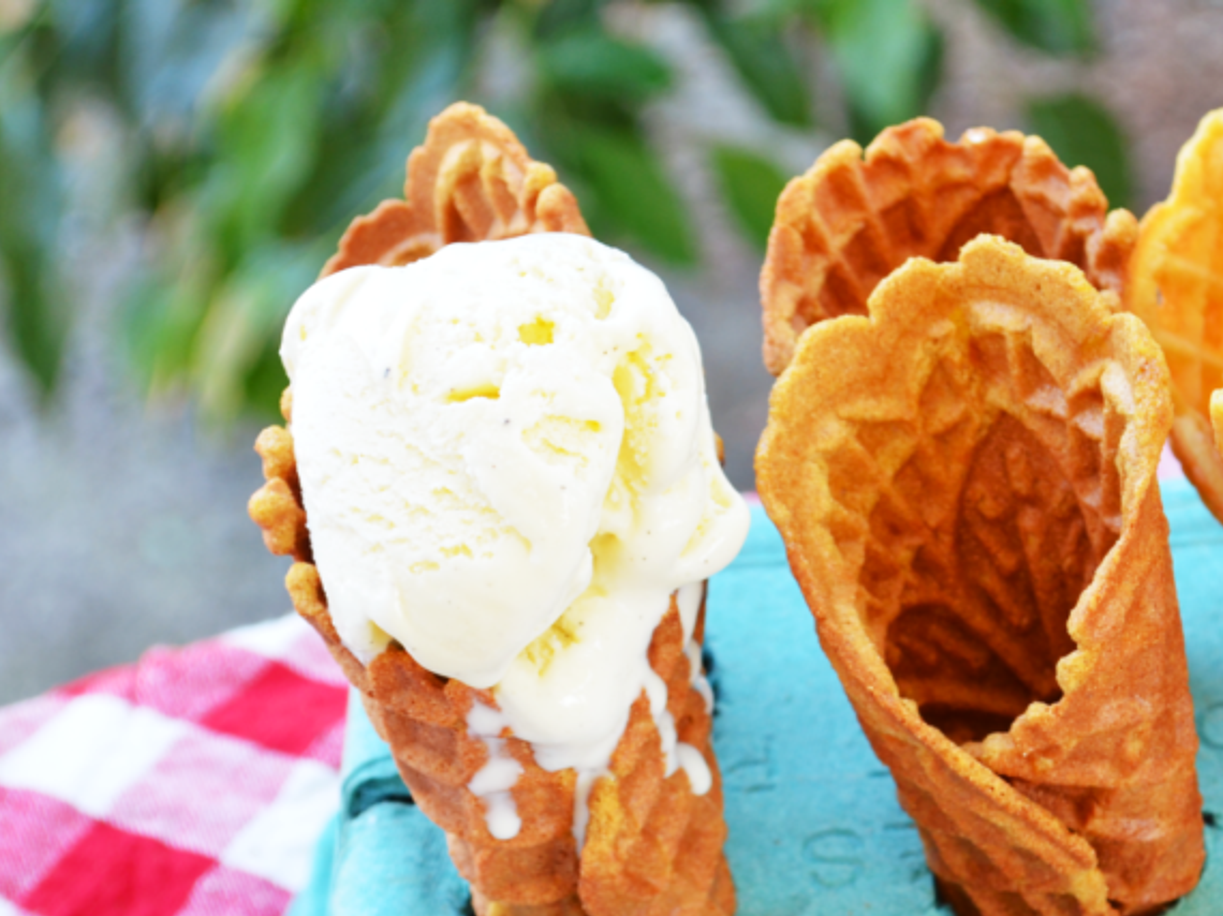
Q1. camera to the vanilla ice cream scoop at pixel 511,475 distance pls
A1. 398 millimeters from the camera.

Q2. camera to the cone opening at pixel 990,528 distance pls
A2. 459 millimeters from the camera.

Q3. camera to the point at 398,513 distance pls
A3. 404 millimeters from the camera.

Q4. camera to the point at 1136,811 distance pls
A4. 447 millimeters from the camera.

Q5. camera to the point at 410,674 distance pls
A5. 414 millimeters from the camera.

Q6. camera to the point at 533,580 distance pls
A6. 404 millimeters from the camera.

